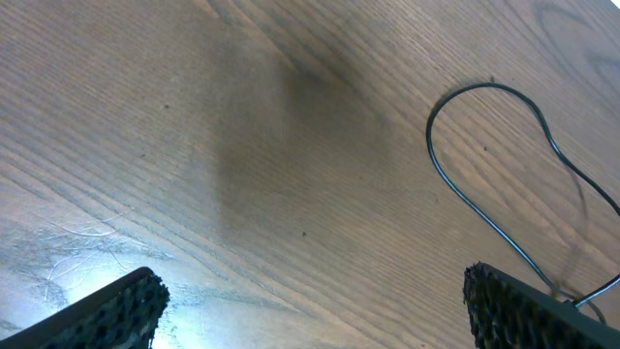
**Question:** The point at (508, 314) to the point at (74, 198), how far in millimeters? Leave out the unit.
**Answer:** 255

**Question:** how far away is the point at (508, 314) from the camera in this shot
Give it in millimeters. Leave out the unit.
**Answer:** 78

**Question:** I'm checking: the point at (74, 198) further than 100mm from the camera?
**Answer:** yes

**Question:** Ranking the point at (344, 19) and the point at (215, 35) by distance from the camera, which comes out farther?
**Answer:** point at (344, 19)

